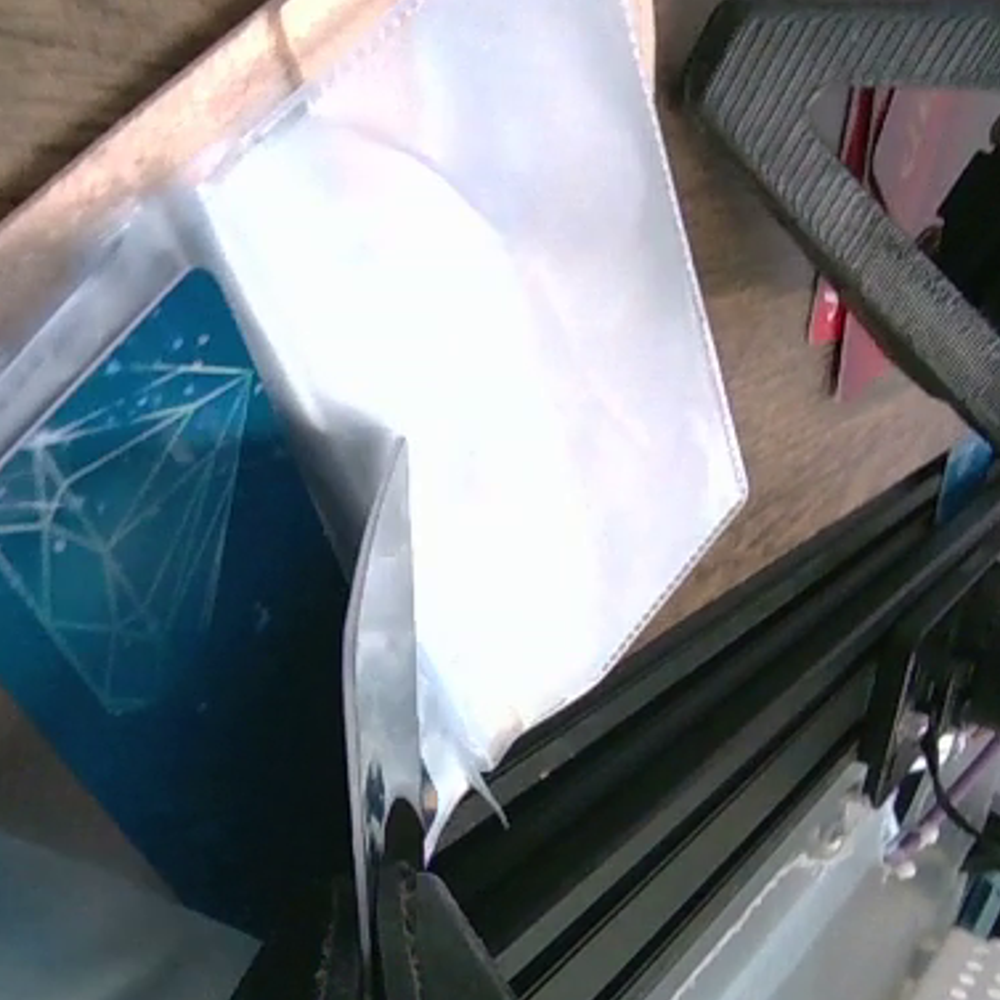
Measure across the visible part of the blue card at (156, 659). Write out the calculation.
Actual size ≈ 3.6 cm
Edge pixels: (54, 745), (319, 525)
Apparent size = √((319 - 54)² + (745 - 525)²) = 344 px
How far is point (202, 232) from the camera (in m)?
0.092
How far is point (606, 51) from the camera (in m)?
0.126
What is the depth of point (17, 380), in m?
0.081
